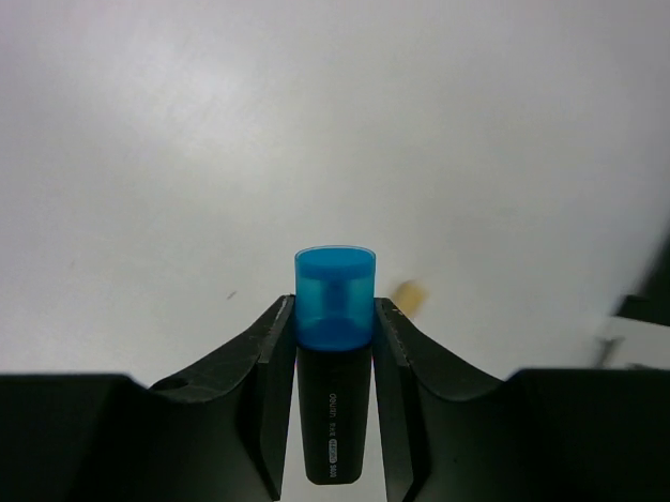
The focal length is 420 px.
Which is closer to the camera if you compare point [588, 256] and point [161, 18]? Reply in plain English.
Point [161, 18] is nearer the lens.
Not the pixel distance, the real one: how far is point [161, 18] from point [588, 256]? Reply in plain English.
Looks like 33.5 cm.
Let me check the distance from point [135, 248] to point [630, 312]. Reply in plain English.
Just about 34.3 cm.
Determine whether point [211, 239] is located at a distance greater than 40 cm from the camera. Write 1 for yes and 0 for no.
0
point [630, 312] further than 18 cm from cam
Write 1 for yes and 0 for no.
1
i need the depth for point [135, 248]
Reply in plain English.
Depth: 25.9 cm.
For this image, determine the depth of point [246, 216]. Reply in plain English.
That's 27.0 cm.
